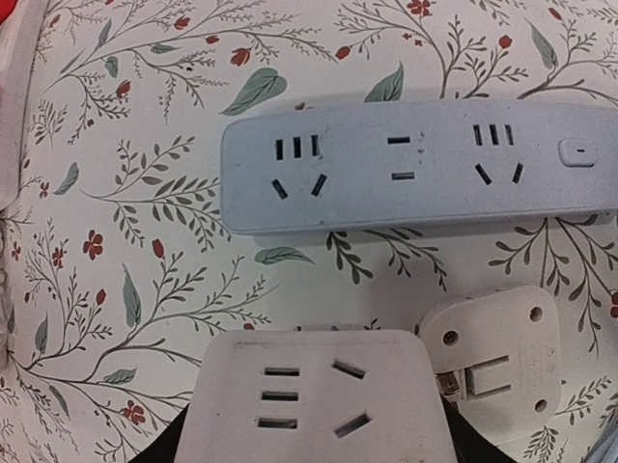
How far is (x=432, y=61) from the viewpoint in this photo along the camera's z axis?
134 mm

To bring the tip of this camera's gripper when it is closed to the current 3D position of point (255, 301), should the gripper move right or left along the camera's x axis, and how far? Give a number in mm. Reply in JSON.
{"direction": "left", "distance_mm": 25}

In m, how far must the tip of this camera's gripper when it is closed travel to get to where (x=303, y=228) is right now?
0.056

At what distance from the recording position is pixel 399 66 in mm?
136

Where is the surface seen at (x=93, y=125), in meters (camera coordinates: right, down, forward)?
(-0.133, -0.064, 0.165)

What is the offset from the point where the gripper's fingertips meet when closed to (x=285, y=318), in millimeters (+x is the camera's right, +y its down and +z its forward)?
(-12, -16, 41)

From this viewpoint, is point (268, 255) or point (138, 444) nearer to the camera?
point (138, 444)

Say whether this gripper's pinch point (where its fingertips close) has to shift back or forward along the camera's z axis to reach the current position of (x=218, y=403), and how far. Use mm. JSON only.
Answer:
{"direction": "back", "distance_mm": 36}

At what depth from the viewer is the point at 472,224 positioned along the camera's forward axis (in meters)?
0.124

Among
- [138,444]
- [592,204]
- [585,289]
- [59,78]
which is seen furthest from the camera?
[59,78]

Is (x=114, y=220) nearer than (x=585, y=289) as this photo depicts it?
No

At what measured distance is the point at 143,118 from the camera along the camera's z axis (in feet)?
0.518

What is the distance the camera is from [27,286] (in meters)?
0.166

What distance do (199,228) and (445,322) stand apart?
111 mm

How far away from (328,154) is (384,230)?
0.041 meters

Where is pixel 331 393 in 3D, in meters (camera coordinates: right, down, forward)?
(0.004, 0.033, 0.060)

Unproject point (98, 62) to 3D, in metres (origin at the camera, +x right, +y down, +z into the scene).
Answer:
(-0.145, -0.114, 0.172)

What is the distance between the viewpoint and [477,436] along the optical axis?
6.7cm

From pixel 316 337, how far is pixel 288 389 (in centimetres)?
1.6

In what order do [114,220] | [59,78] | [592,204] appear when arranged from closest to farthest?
[592,204], [114,220], [59,78]

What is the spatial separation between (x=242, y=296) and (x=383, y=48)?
13.2 centimetres

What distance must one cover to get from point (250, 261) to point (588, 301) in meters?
0.156

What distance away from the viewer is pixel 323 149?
4.33 inches

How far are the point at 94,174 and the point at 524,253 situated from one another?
22.4cm

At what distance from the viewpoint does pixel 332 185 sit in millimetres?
109

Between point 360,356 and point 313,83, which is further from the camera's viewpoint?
point 313,83

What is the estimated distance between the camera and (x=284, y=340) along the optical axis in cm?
7.3
